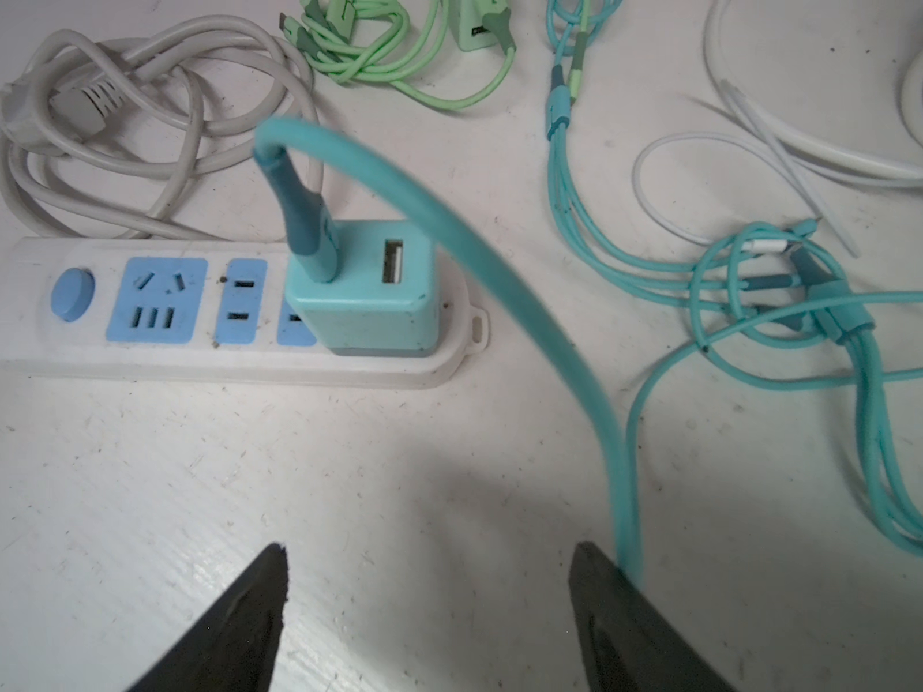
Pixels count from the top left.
Need the left-right offset of the white power strip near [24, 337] wrt the fingertips. In centimeters, please. Just the number. Count right as positive.
Answer: -15.4
How far ahead of your fingertips is the white power strip, counting only the way the gripper faces in centimeters? Just the number.
Answer: 7.3
Do the fingers need to come up or go down in the wrist cam's view to aim at the white power strip?
Answer: up
